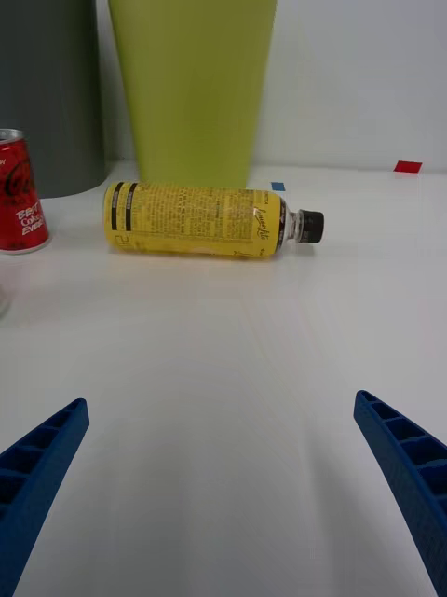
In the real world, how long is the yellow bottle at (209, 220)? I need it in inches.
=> 8.0 in
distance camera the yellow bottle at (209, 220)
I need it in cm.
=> 32.9 cm
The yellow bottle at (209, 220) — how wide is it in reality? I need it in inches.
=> 2.5 in
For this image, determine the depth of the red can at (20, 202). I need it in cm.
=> 33.1 cm
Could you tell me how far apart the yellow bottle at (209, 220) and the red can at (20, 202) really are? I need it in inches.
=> 6.9 in
